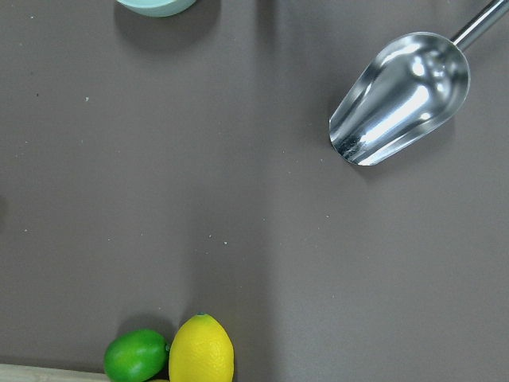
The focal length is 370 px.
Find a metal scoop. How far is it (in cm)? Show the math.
Position in the image: (412, 87)
Opposite edges: (390, 43), (457, 110)
Apparent size = sqrt((457 - 390)^2 + (110 - 43)^2) = 95 px
Physical size: about 9.6 cm
Distance = focal length * physical size / apparent size = 370 * 9.6 / 95 = 37.4 cm
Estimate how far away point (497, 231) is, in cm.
38.8
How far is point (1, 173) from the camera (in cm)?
46.4
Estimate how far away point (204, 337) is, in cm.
37.3
